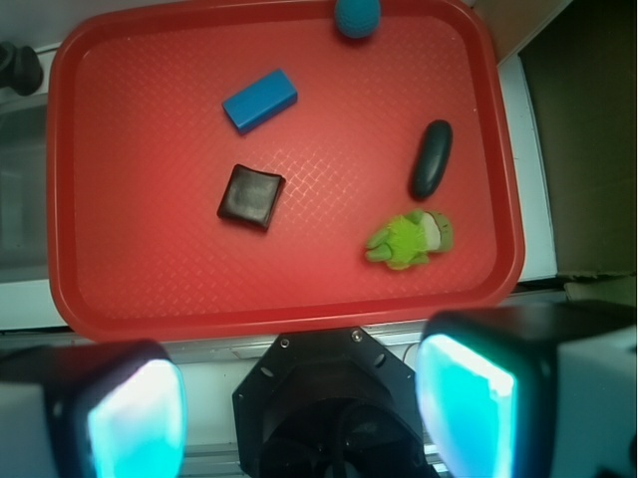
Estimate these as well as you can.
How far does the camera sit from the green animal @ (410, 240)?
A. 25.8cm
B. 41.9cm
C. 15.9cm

A

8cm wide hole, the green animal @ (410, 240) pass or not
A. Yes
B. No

A

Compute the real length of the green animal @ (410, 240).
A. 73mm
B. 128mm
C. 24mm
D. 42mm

A

